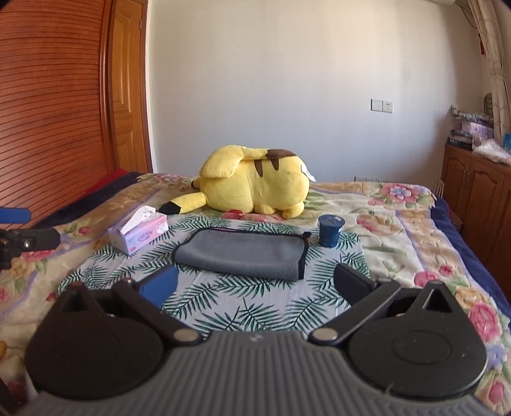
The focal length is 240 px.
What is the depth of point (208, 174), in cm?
74.6
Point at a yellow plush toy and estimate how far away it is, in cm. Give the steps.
Pixel: (263, 181)
Opposite edges: (236, 209), (238, 145)
Apparent size = sqrt((238 - 236)^2 + (209 - 145)^2) = 64 px
Physical size ≈ 21.4 cm
Depth = focal length * physical size / apparent size = 240 * 21.4 / 64 = 80.2 cm
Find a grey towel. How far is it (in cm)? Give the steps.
Pixel: (220, 250)
Opposite edges: (178, 246), (305, 259)
Apparent size = sqrt((305 - 178)^2 + (259 - 246)^2) = 128 px
Physical size ≈ 28.5 cm
Depth = focal length * physical size / apparent size = 240 * 28.5 / 128 = 53.4 cm
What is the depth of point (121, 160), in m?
1.592
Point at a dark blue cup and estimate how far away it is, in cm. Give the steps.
Pixel: (331, 224)
Opposite edges: (331, 214), (331, 247)
Apparent size = 247 - 214 = 33 px
Physical size ≈ 8.1 cm
Depth = focal length * physical size / apparent size = 240 * 8.1 / 33 = 58.9 cm
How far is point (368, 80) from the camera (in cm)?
133.8
